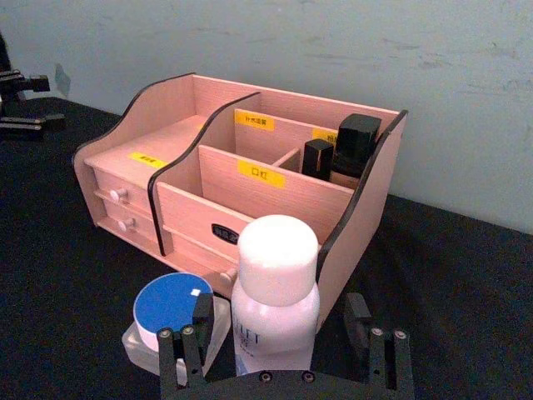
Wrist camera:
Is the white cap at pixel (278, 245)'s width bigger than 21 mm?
Yes
